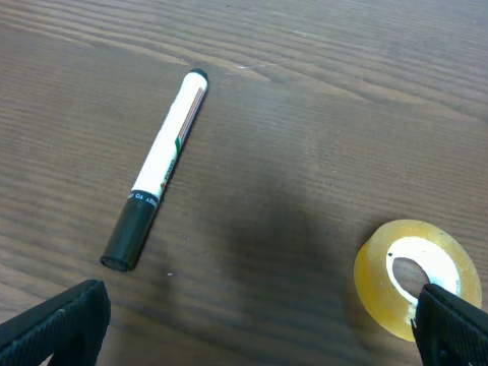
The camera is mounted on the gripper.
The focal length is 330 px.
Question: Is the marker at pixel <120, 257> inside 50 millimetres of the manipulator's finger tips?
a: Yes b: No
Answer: b

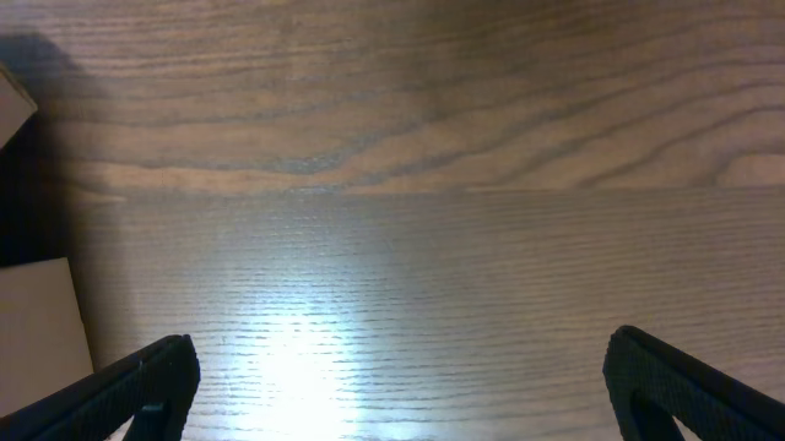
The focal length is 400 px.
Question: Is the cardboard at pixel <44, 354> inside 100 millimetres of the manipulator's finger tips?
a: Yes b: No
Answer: b

